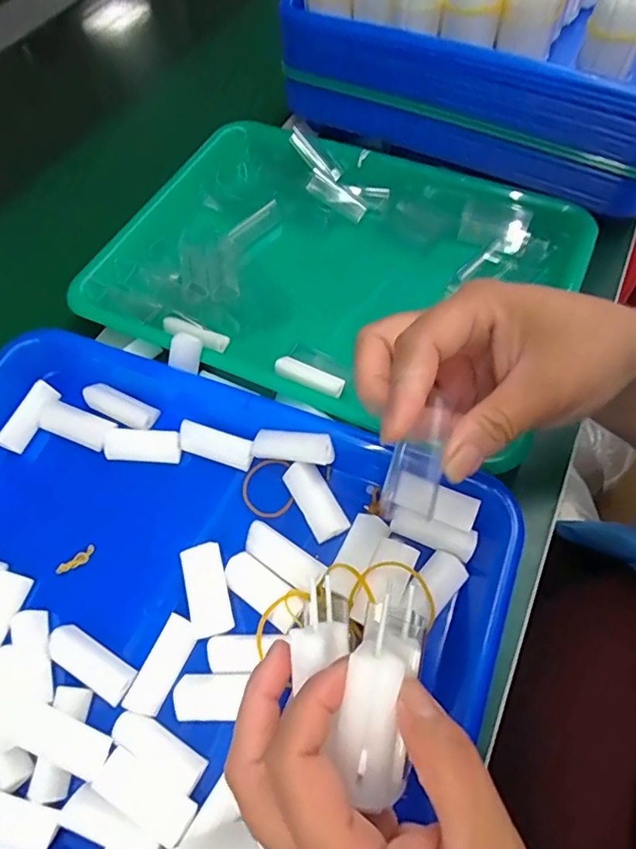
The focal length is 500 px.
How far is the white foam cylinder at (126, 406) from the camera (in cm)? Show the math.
Edges: (83, 389), (154, 424)
Real span ≈ 5.0 cm
Span in the image = sqrt((154 - 83)^2 + (424 - 389)^2) = 79 px
Distance from the camera = focal length * real span / span in the image = 500 * 5.0 / 79 = 31.6 cm
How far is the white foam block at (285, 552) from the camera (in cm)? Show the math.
Edges: (247, 532), (317, 581)
Real span ≈ 4.6 cm
Span in the image = sqrt((317 - 247)^2 + (581 - 532)^2) = 85 px
Distance from the camera = focal length * real span / span in the image = 500 * 4.6 / 85 = 27.1 cm
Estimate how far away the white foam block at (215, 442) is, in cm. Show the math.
Edges: (179, 434), (252, 459)
Real span ≈ 4.7 cm
Span in the image = sqrt((252 - 179)^2 + (459 - 434)^2) = 77 px
Distance from the camera = focal length * real span / span in the image = 500 * 4.7 / 77 = 30.5 cm
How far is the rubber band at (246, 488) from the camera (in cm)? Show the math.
Edges: (269, 459), (269, 519)
Real span ≈ 3.5 cm
Span in the image = 519 - 459 = 60 px
Distance from the camera = focal length * real span / span in the image = 500 * 3.5 / 60 = 29.2 cm
